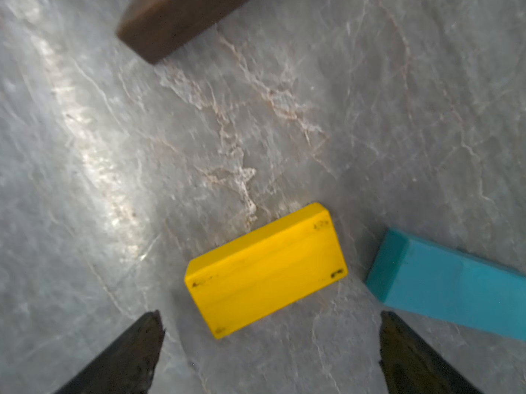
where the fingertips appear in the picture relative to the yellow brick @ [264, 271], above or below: Below.
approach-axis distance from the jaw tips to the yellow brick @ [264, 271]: 1 centimeter.
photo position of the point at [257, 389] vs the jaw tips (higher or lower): Lower.
